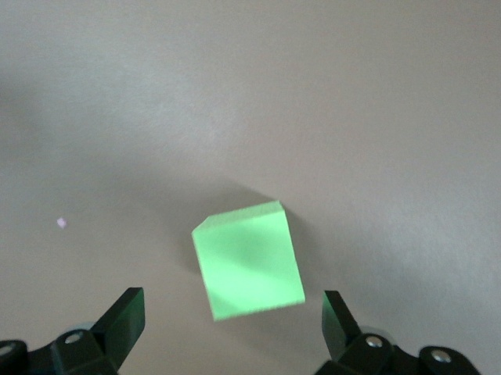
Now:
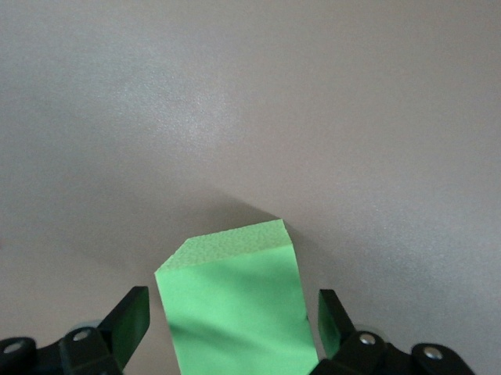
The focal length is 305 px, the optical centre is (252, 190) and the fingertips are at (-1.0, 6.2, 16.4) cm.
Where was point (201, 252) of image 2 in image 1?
[221, 220]
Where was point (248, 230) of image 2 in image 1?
[253, 208]
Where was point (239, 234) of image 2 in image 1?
[247, 210]
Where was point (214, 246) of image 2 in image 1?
[230, 217]
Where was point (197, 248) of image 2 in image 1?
[218, 218]
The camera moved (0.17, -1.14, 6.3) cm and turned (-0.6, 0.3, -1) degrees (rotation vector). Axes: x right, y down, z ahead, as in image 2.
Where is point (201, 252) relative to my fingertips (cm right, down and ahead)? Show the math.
Same point in image 1: (221, 220)
Lens distortion: small
Corrected for the turn = (221, 220) rotated by (0.6, -0.3, 1) degrees = (219, 216)
Parallax in y = 216 - 252 = -36 px
Pixels from centre = 216 - 190 = 26 px
Depth = (focal length * move down - pixels from centre * move ahead) / parallax = (305 * (-1.14) - 26 * 6.3) / (-36) = (-347.7 - 163.8) / (-36) = -511.5 / (-36) = 14.2 cm
Right of the camera = (x - centre x) * depth / focal length = (201 - 252) * 14.2 / 305 = -2.4 cm
Down from the camera = (y - centre y) * depth / focal length = (252 - 190) * 14.2 / 305 = 2.9 cm
From the fingertips = (right, down, depth) - fingertips = (-2.4, 2.9, 14.2) - (-1.0, 6.2, 16.4) = (-1.4, -3.3, -2.2) cm
Between the fingers? no
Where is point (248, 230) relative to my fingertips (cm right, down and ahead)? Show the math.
Same point in image 1: (253, 208)
Lens distortion: small
Corrected for the turn = (253, 208) rotated by (0.6, -0.3, 1) degrees = (251, 205)
Parallax in y = 205 - 230 = -25 px
Pixels from centre = 205 - 190 = 15 px
Depth = (focal length * move down - pixels from centre * move ahead) / parallax = (305 * (-1.14) - 15 * 6.3) / (-25) = (-347.7 - 94.5) / (-25) = -442.2 / (-25) = 17.7 cm
Right of the camera = (x - centre x) * depth / focal length = (248 - 252) * 17.7 / 305 = -0.2 cm
Down from the camera = (y - centre y) * depth / focal length = (230 - 190) * 17.7 / 305 = 2.3 cm
From the fingertips = (right, down, depth) - fingertips = (-0.2, 2.3, 17.7) - (-1.0, 6.2, 16.4) = (0.8, -3.9, 1.3) cm
Between the fingers? no
